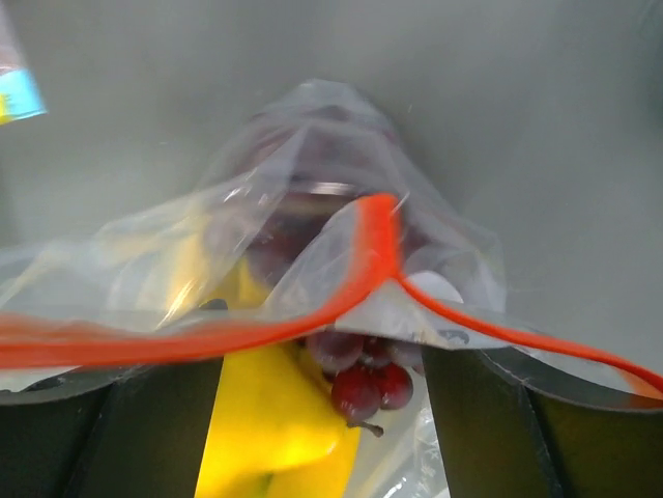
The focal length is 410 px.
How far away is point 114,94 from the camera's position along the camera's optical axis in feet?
0.743

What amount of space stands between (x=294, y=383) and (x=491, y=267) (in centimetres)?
12.3

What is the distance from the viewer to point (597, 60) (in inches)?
7.66

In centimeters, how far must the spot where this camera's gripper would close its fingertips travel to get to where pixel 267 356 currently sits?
4.6

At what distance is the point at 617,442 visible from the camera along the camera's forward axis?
0.049 meters

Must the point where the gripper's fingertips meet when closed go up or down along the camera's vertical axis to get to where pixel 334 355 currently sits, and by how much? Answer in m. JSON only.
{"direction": "down", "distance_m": 0.023}

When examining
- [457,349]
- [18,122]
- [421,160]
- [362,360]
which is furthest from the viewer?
[18,122]

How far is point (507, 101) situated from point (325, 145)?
9.4 cm

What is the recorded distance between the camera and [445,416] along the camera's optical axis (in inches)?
4.44

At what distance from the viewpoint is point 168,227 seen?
0.765 ft

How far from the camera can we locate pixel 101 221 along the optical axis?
0.799 feet

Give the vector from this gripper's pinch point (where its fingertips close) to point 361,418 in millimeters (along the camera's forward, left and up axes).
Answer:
(35, -17, -55)

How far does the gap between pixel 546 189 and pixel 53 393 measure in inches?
8.69

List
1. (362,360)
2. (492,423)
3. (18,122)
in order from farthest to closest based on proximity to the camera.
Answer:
(18,122), (362,360), (492,423)

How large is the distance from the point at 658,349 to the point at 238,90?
0.881 feet

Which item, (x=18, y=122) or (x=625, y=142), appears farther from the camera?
(x=18, y=122)

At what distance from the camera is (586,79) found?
19.7 cm

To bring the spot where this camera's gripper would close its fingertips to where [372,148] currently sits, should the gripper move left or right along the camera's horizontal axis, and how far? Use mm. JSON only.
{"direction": "right", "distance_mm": 24}

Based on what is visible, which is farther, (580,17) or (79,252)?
(79,252)

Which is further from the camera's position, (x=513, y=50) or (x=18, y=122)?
(x=18, y=122)

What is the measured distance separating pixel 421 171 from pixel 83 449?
0.626 feet

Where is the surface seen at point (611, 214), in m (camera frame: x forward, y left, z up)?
(0.208, -0.146, 0.020)

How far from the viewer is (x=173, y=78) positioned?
22.0 centimetres

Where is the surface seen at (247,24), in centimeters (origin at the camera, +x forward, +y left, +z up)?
(21.0, 4.4, 11.9)

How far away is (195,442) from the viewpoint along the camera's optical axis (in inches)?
4.43

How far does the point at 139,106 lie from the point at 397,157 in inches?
5.77

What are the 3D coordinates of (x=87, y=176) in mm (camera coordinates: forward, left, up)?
(239, 145, 45)
